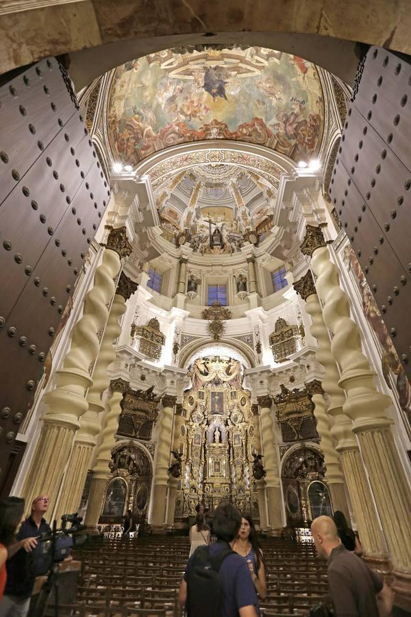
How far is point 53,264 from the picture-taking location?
128 inches

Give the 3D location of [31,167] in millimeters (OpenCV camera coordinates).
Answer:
(-1609, -1300, 2824)

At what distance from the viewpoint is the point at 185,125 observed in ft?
32.4

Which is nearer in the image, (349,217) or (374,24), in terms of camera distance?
(374,24)

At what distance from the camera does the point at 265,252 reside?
57.0 feet

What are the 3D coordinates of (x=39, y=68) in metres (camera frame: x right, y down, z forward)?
(-1.55, -2.24, 2.86)

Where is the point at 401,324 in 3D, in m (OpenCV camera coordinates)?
(1.74, 0.14, 2.71)

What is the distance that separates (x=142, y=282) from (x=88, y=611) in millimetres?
13369

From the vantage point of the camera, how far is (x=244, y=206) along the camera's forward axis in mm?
17953

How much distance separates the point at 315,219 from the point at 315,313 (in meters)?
2.37

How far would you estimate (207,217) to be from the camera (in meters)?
18.7

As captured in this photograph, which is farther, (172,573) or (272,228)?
(272,228)

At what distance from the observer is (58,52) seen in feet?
8.45

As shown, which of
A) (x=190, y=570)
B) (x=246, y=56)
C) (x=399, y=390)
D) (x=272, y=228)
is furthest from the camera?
(x=272, y=228)

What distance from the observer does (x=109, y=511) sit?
37.3 ft

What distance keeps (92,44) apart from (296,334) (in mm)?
12888

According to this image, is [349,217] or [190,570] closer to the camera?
[190,570]

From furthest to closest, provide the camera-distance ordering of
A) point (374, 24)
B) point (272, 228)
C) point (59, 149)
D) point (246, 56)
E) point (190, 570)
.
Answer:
point (272, 228) → point (246, 56) → point (59, 149) → point (374, 24) → point (190, 570)

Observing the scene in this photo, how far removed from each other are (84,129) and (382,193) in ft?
11.4

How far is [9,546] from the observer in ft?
6.41

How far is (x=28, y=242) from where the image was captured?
9.29 feet

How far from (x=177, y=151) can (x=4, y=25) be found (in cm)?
793

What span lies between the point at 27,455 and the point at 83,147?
3.93 metres
